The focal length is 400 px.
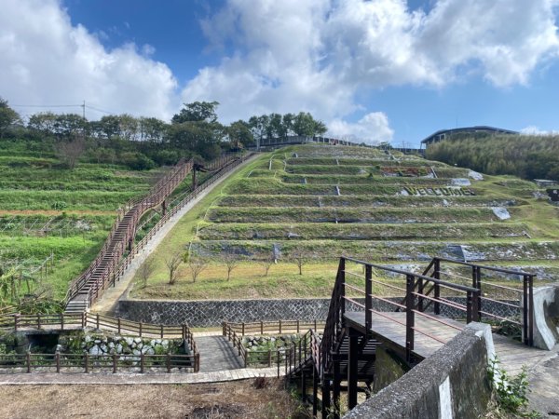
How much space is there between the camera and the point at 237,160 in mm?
58969

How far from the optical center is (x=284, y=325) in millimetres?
19547

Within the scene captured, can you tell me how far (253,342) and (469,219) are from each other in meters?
25.8

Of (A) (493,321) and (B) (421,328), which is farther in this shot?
(A) (493,321)

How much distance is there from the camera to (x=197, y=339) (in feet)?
57.9

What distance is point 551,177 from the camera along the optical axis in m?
61.2

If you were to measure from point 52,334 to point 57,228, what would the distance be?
19.1 metres

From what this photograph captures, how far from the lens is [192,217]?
34.0m

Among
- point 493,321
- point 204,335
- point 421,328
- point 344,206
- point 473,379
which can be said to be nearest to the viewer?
point 473,379

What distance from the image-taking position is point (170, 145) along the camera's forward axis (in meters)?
61.0

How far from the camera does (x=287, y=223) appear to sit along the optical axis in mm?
32438

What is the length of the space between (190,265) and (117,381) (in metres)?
11.9

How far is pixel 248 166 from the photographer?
54.6 meters

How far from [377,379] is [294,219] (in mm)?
27416

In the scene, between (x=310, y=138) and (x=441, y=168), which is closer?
(x=441, y=168)

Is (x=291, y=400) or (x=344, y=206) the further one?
(x=344, y=206)

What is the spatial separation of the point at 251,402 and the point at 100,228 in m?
27.0

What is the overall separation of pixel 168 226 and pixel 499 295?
939 inches

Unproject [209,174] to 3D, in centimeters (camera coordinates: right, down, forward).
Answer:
(-919, -456, 5188)

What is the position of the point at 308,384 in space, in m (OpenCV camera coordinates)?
(0.88, 5.25, 11.94)

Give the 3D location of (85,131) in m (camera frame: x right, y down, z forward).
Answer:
(-30.06, -12.04, 61.44)

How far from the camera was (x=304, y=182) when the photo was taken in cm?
4297

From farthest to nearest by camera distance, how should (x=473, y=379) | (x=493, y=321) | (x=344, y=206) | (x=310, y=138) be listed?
(x=310, y=138)
(x=344, y=206)
(x=493, y=321)
(x=473, y=379)
